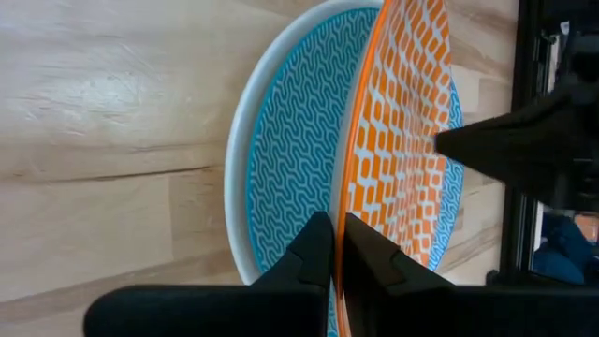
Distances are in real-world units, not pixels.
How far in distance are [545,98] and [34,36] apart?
256 mm

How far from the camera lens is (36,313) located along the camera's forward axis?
120mm

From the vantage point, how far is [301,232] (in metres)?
0.083

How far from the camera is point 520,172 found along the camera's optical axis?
0.597 ft

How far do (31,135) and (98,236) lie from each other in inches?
1.87

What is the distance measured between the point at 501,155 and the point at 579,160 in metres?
0.036

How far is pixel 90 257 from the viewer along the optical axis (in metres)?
0.129

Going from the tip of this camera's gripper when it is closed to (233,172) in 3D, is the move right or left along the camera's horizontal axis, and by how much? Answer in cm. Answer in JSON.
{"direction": "left", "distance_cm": 4.2}

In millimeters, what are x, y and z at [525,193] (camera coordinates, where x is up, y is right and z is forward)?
(-14, 138, 186)

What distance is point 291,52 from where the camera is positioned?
15.2 cm

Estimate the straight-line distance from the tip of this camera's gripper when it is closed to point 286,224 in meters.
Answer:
0.060

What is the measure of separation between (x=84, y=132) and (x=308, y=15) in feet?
0.382

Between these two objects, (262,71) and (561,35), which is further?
(561,35)

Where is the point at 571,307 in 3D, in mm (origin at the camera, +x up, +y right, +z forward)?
(-16, 31, 35)

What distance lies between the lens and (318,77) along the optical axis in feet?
0.551

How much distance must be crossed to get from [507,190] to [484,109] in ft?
0.430

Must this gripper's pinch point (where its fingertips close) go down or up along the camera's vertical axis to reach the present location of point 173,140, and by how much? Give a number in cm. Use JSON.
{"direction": "up", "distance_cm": 3.4}

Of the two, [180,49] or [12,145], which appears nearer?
[12,145]

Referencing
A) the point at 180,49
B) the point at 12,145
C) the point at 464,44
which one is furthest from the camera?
the point at 464,44

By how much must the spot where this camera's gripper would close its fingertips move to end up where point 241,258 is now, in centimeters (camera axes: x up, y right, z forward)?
(-2.3, -4.0, 3.7)

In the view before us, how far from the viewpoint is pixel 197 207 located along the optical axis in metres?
0.157

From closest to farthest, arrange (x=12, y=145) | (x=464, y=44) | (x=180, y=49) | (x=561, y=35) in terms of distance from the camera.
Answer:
1. (x=12, y=145)
2. (x=180, y=49)
3. (x=464, y=44)
4. (x=561, y=35)

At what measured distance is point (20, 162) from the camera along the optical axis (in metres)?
0.113

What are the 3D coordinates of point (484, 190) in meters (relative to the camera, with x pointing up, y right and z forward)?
(-0.024, 0.229, 0.379)

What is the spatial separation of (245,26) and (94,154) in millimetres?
98

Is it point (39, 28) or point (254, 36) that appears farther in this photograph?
point (254, 36)

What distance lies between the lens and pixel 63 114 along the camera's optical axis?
11.9cm
